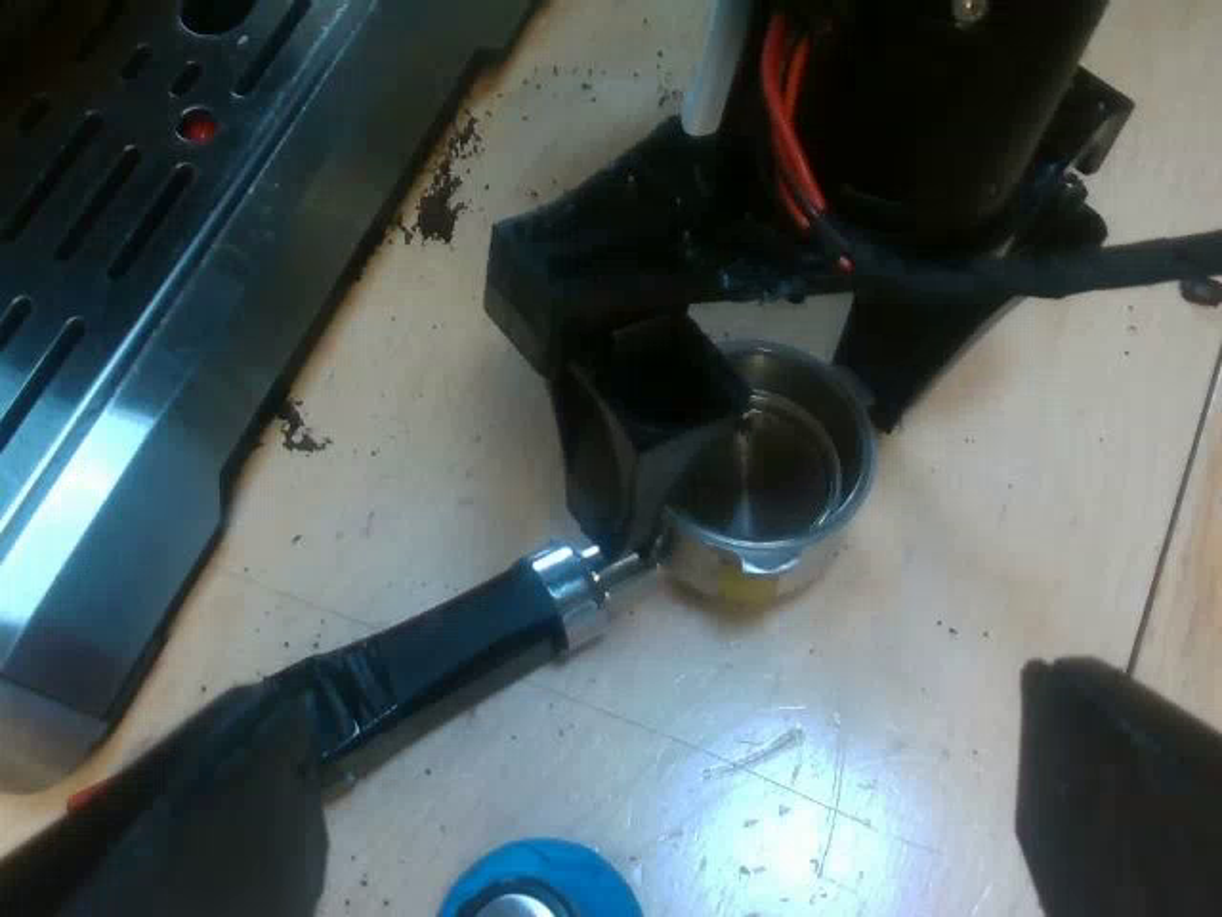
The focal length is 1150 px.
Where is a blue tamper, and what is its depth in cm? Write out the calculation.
Pixel: (545, 885)
Edges: (459, 877), (623, 877)
Size in the image = 623 - 459 = 164 px
True size ≈ 3.8 cm
Depth = focal length * true size / size in the image = 1150 * 3.8 / 164 = 26.6 cm
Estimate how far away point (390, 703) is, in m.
0.27
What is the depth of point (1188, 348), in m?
0.33
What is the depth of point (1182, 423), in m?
0.32
